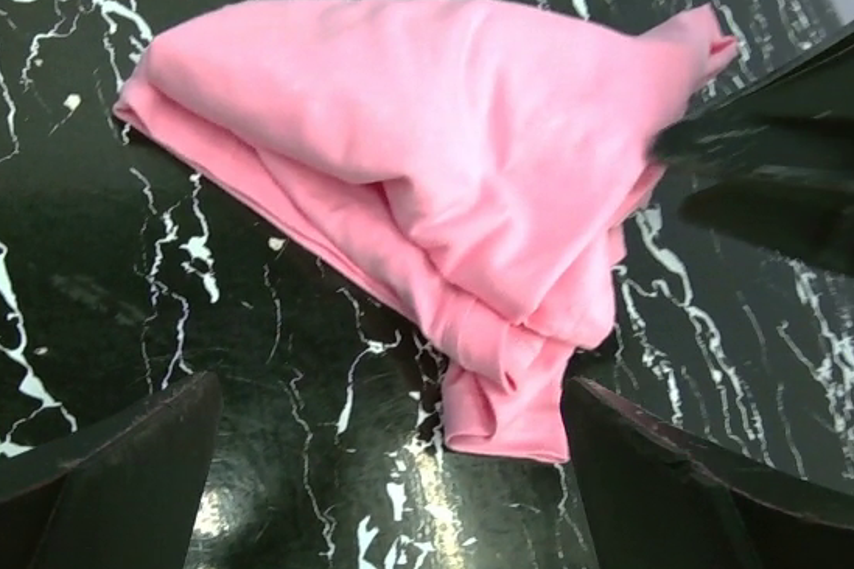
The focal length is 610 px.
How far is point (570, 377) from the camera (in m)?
0.29
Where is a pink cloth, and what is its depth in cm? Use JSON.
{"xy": [450, 148], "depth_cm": 23.3}
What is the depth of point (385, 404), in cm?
24.3
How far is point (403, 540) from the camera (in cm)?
22.9
